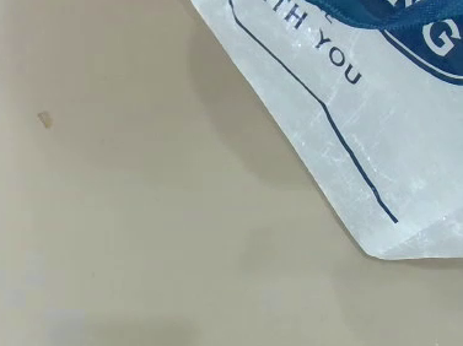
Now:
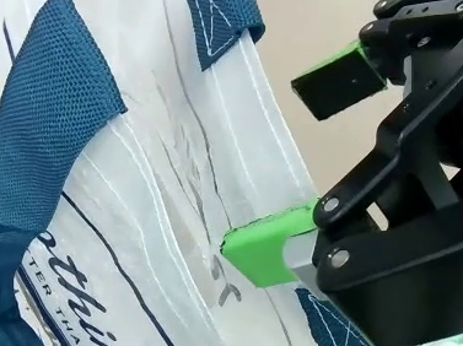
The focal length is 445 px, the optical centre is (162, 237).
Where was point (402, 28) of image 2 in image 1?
moved
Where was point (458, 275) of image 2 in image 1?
on the gripper
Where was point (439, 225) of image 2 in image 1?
on the gripper
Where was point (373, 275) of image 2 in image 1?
on the gripper
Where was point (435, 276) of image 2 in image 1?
on the gripper
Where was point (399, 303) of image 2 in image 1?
on the gripper
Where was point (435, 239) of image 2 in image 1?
on the gripper
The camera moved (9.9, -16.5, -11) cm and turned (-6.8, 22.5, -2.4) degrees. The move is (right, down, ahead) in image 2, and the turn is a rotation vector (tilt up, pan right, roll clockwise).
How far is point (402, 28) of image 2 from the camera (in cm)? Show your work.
Match in image 1: it moved, so can't triangulate
Depth: about 11.1 cm
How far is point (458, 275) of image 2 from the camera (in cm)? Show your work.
Match in image 1: it moves with the camera, so can't triangulate
Depth: about 6.7 cm
